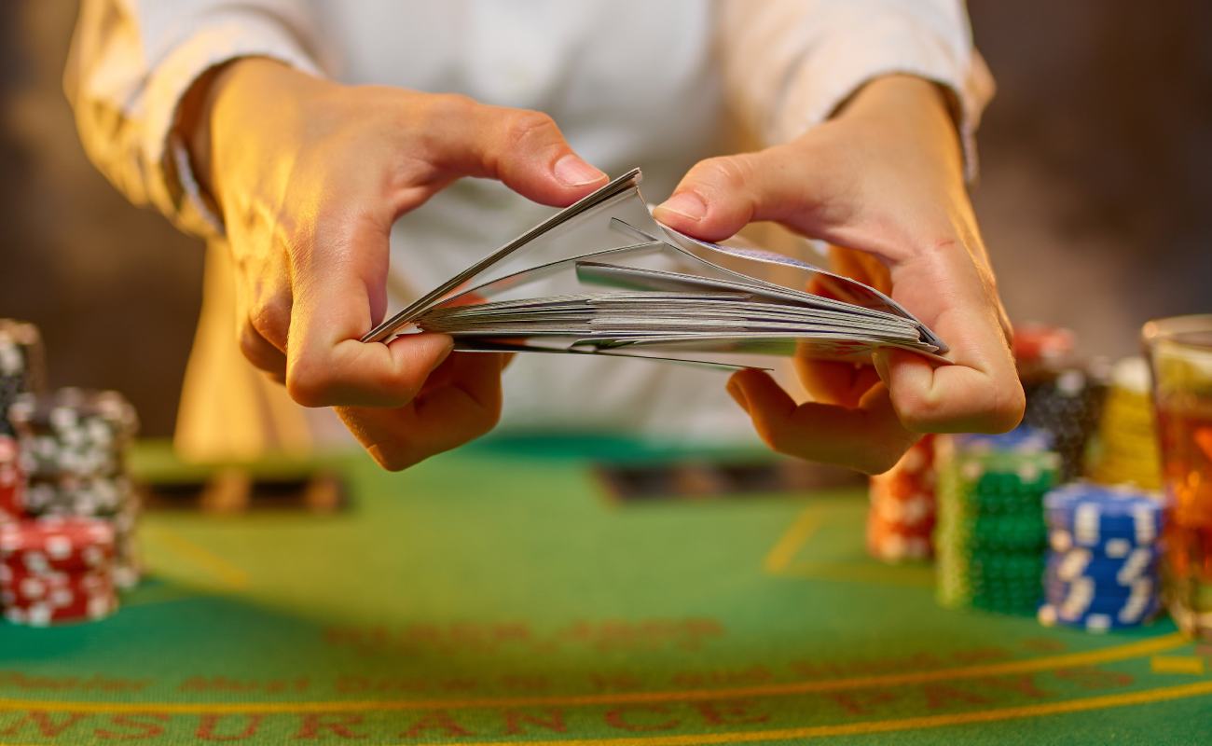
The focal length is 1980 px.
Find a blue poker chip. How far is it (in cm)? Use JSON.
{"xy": [1103, 515], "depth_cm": 66.6}
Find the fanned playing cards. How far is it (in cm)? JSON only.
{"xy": [654, 295], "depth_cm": 53.5}
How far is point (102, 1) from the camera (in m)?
0.789
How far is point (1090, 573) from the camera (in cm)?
66.2
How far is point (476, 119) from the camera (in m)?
0.548
